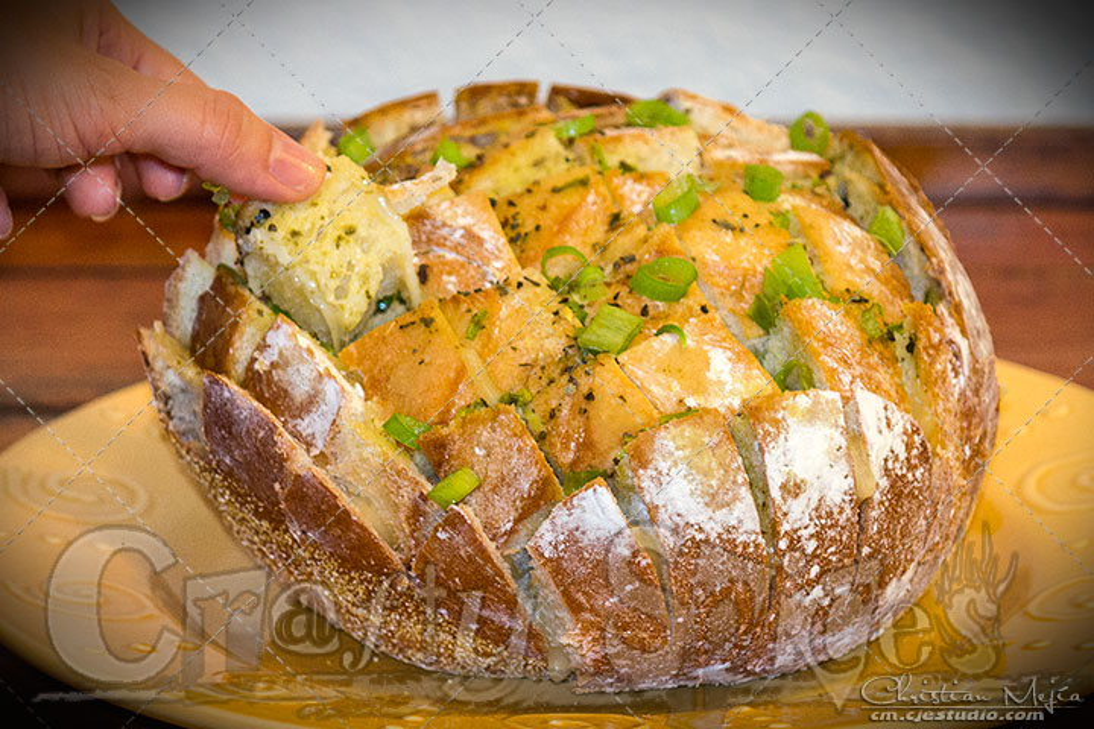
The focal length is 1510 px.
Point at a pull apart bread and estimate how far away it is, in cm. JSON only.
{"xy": [590, 386], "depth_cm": 35.4}
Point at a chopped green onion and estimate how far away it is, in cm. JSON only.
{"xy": [784, 284], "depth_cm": 37.4}
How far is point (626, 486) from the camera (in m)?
0.346
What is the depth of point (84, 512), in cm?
43.4
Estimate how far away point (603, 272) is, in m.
0.383
